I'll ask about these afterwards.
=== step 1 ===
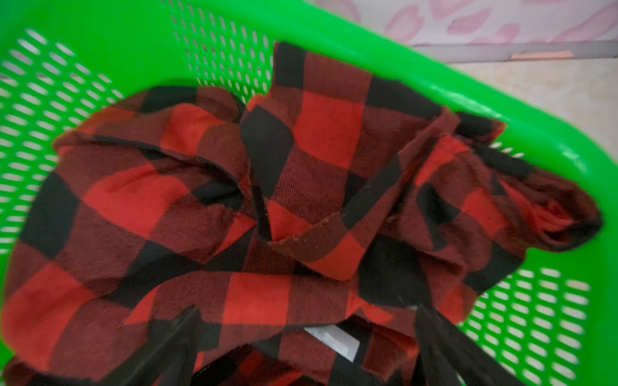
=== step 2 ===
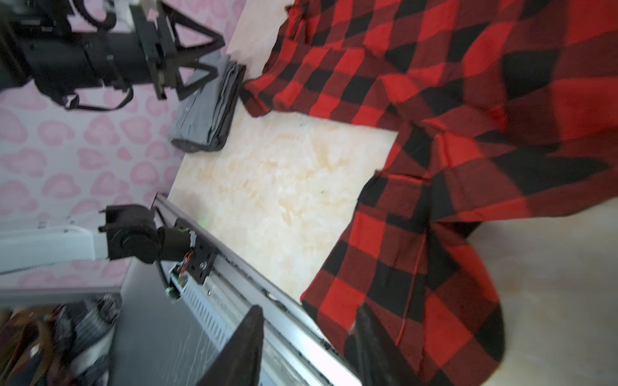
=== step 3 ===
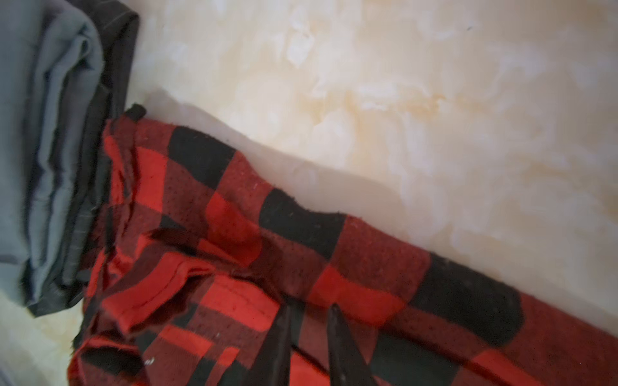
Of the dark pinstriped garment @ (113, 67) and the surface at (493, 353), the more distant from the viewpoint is the dark pinstriped garment @ (113, 67).
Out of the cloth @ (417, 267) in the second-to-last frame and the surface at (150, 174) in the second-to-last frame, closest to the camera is the cloth @ (417, 267) in the second-to-last frame.
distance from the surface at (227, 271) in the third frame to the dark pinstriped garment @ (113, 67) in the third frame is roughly 161 millimeters
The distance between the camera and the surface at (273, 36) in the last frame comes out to 125 millimeters.
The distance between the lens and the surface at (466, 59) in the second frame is 219 millimeters.
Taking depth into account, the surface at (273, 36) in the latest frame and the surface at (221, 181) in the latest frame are 85 millimeters apart.
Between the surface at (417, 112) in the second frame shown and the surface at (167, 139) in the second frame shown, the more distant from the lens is the surface at (167, 139) in the second frame shown.
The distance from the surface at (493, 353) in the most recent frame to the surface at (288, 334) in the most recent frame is 84 millimeters.
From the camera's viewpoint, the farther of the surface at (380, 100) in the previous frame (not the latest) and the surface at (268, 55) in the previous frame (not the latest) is the surface at (268, 55) in the previous frame (not the latest).
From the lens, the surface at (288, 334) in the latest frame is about 78 millimeters away.
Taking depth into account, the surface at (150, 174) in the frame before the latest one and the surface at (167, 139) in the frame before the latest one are 113 millimeters apart.
